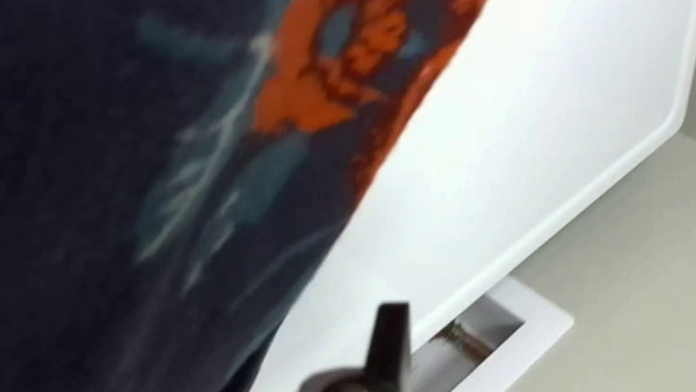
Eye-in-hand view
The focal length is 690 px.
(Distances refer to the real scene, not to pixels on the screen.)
Q: distance between point (565,173) and point (629,339)? Answer in a sentence. -> The straight-line distance between point (565,173) and point (629,339) is 20.1 centimetres.
Is point (653,46) or is point (347,360) the farther one from the camera? Answer in a sentence. -> Of point (653,46) and point (347,360), the one with the larger depth is point (653,46).
I want to know how far point (565,173) is from the camera. Answer in a sentence. -> The distance between the lens and point (565,173) is 68.6 centimetres.
In three-dimensional space, how far apart are point (347,360) and point (516,288)? Answer in a sentence. -> The 3D distance between point (347,360) and point (516,288) comes to 28.7 centimetres.
